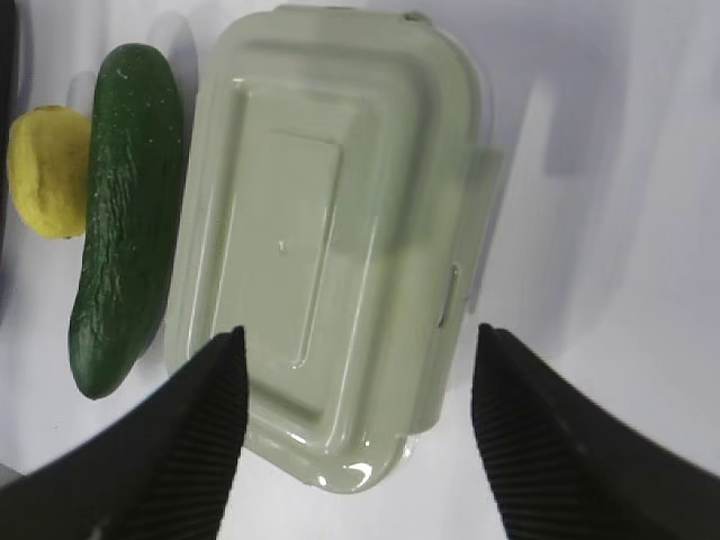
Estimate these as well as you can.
Would the yellow lemon mostly fit inside a crop of the image's right half? Answer: no
After a quarter turn to the right, which edge would the yellow lemon be closer to, the bottom or top? Answer: top
Panning which way, left or right, would bring the cucumber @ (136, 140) through the centre of the view before it exits? Answer: left
